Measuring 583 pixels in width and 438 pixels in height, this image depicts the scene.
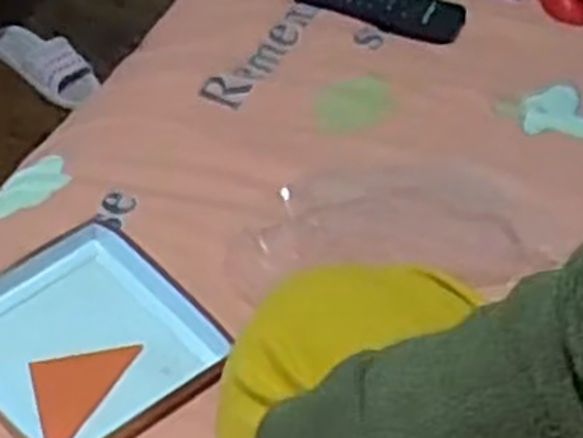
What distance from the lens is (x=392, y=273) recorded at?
0.556m

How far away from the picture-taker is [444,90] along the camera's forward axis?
3.326 feet

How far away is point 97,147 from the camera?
89.1 cm

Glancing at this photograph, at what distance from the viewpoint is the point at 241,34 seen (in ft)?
3.517

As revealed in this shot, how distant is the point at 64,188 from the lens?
2.759 feet

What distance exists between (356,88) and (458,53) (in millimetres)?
125

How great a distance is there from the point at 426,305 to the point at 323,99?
46.6 centimetres

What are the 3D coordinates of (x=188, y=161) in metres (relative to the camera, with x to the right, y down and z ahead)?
(-0.094, -0.051, 0.885)

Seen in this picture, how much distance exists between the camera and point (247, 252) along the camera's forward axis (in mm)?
804

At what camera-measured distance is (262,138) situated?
92.6cm

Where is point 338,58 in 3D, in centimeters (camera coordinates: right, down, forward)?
(3.9, -15.6, 102.5)

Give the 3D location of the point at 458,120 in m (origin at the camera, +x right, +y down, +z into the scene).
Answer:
(0.146, -0.088, 0.979)

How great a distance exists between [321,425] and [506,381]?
0.085 metres

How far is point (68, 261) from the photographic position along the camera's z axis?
0.759 metres

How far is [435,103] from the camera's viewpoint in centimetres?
99.4
